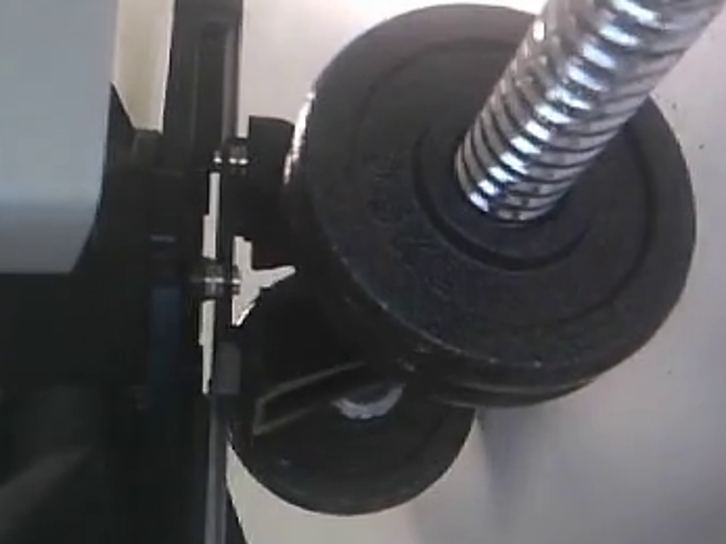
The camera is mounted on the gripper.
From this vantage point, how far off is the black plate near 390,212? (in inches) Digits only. 7.6
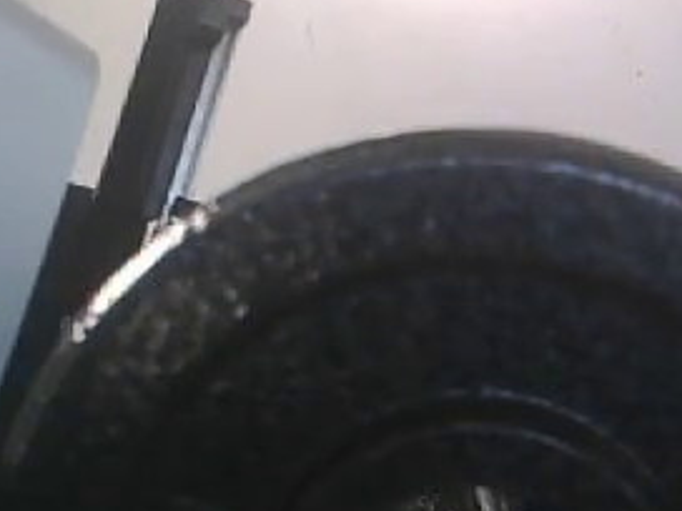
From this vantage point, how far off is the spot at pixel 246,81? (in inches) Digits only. 22.0
